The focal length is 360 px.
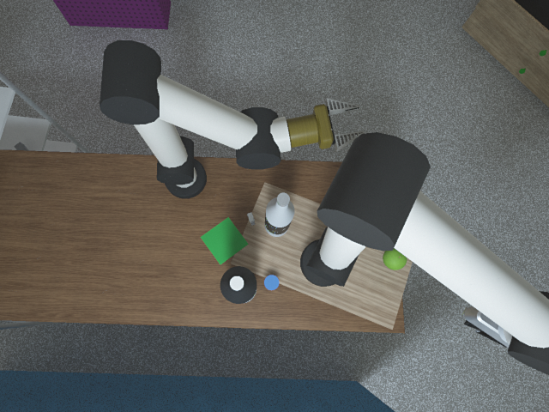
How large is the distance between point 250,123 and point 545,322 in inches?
24.54

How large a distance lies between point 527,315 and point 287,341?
1.196 metres

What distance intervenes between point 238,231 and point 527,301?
29.84 inches

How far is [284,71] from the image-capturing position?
1.974 meters

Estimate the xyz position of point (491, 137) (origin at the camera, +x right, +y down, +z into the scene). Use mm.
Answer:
(1130, -355, 1931)

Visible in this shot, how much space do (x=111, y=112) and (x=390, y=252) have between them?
829 mm

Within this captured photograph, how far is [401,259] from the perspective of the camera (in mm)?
1071

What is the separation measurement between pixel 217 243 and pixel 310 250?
11.28 inches

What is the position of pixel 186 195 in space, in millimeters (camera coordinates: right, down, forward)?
(-274, -33, 1118)

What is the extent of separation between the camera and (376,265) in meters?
1.125

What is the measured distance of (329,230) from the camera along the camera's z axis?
66.1cm

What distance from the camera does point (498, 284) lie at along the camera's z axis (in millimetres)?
529

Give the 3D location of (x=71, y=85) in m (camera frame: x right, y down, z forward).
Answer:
(-1.079, -0.639, 1.893)

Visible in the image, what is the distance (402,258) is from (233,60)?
56.70 inches

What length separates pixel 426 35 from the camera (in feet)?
6.809

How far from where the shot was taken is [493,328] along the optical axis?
75.8cm

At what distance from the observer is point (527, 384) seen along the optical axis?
163.0 cm

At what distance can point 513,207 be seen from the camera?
183.8cm
